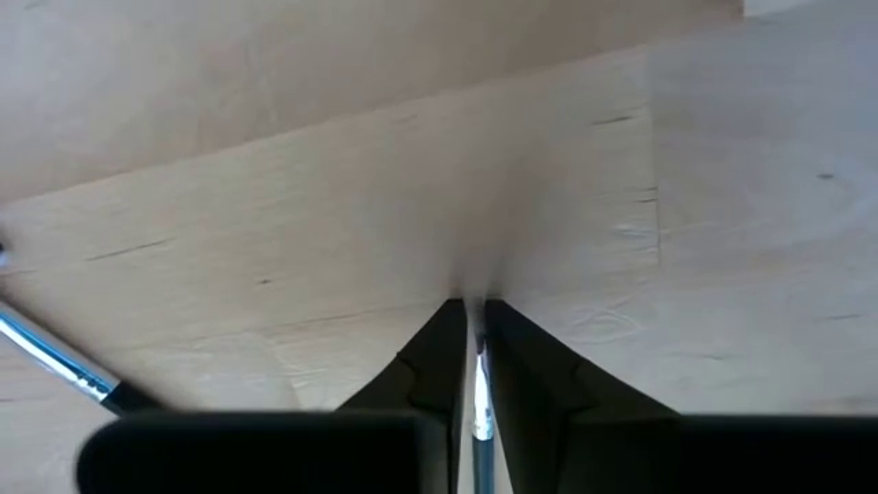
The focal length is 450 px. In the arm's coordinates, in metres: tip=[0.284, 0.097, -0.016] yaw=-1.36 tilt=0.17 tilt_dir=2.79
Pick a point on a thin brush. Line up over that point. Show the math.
Thin brush: pixel (479, 391)
Spot straight below the gripper: (480, 319)
Error right in the image ≈ 0.001 m
Error up in the image ≈ -0.019 m
Image right, in the arm's axes = (cos(yaw), sin(yaw)) = (cos(-1.36), sin(-1.36)) = (0.209, -0.978)
Image up, in the arm's axes = (-sin(yaw), cos(yaw)) = (0.978, 0.209)
Move = error right × image right + error up × image up = 0.001 × (0.209, -0.978) + (-0.019) × (0.978, 0.209) = (-0.018, -0.005) m
Target = tip + move = (0.284, 0.097) + (-0.018, -0.005) = (0.266, 0.092) m
Distance to move = √((-0.018)² + (-0.005)²) = 0.019 m
Lined up already (within 0.02 m)? 0.019 < 0.02, so yes
